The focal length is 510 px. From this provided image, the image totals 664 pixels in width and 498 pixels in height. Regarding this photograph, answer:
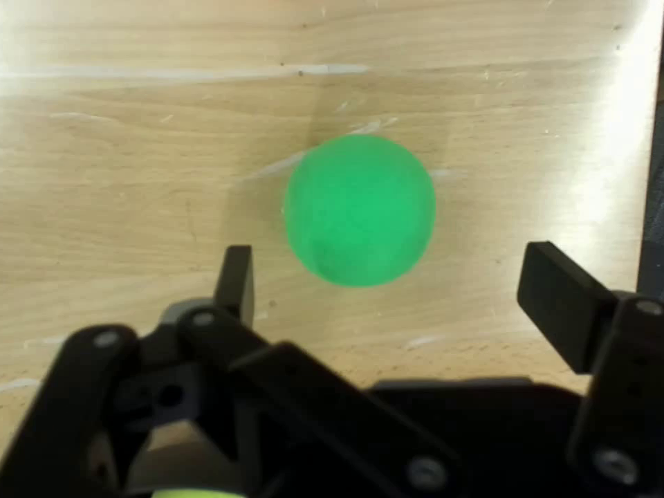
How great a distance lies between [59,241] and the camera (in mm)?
258

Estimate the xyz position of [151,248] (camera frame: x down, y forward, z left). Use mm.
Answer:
(0, 261, 94)

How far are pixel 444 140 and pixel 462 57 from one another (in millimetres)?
41

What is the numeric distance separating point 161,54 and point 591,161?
22.5cm

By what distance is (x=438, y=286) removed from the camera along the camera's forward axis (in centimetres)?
27.0

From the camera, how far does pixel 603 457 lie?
2.83 inches

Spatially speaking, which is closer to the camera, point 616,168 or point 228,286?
point 228,286

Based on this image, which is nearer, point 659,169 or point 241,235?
point 241,235

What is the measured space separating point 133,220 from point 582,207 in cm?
23.4

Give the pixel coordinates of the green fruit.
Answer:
[359, 211]

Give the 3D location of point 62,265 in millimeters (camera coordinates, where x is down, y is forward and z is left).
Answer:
(9, 260, 140)

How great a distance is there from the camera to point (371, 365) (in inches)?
10.91

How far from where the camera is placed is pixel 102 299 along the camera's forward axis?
263 mm

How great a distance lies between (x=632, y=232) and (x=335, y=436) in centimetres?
25.8

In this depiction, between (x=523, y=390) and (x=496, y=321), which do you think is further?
(x=496, y=321)

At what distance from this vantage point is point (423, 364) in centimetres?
27.9

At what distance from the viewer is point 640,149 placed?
0.269 meters

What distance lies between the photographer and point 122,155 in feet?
0.842
